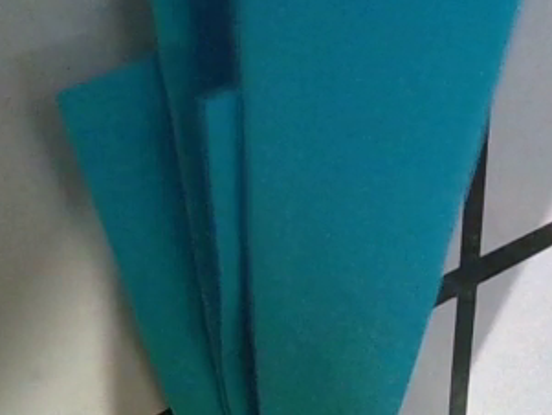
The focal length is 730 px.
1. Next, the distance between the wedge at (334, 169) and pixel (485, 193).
distance from the wedge at (334, 169) to pixel (485, 193) is roughly 0.032 m
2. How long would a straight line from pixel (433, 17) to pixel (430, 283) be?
Going straight from pixel (433, 17) to pixel (430, 283) covers 0.027 m.
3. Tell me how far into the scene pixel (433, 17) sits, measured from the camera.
From the viewpoint of this photo, pixel (433, 17) is 0.061 m away.
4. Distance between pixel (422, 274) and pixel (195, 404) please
Pixel (195, 404) lies at a distance from pixel (422, 274) of about 0.026 m.
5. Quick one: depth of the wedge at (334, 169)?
The distance from the camera to the wedge at (334, 169) is 0.061 m.
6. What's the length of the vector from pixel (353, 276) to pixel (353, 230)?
The estimated distance from pixel (353, 230) to pixel (353, 276) is 0.005 m.
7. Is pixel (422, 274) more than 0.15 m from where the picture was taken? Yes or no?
No.
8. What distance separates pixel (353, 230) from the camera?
From where the picture was taken, pixel (353, 230) is about 0.064 m away.
